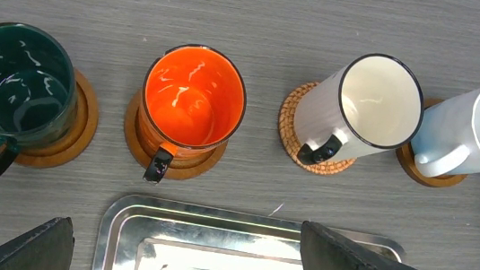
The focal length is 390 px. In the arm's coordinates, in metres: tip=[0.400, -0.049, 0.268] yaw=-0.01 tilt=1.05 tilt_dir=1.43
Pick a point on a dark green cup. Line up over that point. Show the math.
Dark green cup: pixel (13, 84)
Spot straight below the gripper: (134, 237)
Error right in the picture ≈ -0.115 m
Error up in the picture ≈ 0.137 m
Picture right, in the arm's axes = (cos(yaw), sin(yaw)) = (cos(-0.01), sin(-0.01)) = (1.000, -0.010)
Picture up, in the arm's axes = (-sin(yaw), cos(yaw)) = (0.010, 1.000)
Move = error right × picture right + error up × picture up = -0.115 × (1.000, -0.010) + 0.137 × (0.010, 1.000) = (-0.114, 0.138) m
Goal = tip + move = (0.400, -0.049) + (-0.114, 0.138) = (0.286, 0.089) m
Distance to move = √((-0.114)² + 0.138²) = 0.179 m
Lined up before moving (within 0.02 m)? 0.179 ≥ 0.02, so no
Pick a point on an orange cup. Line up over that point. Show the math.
Orange cup: pixel (195, 98)
Spot straight below the gripper: (134, 237)
Error right in the picture ≈ 0.056 m
Error up in the picture ≈ 0.140 m
Picture right, in the arm's axes = (cos(yaw), sin(yaw)) = (cos(-0.01), sin(-0.01)) = (1.000, -0.010)
Picture up, in the arm's axes = (-sin(yaw), cos(yaw)) = (0.010, 1.000)
Move = error right × picture right + error up × picture up = 0.056 × (1.000, -0.010) + 0.140 × (0.010, 1.000) = (0.057, 0.139) m
Goal = tip + move = (0.400, -0.049) + (0.057, 0.139) = (0.457, 0.090) m
Distance to move = √(0.057² + 0.139²) = 0.150 m
Lined up before moving (within 0.02 m)? 0.150 ≥ 0.02, so no
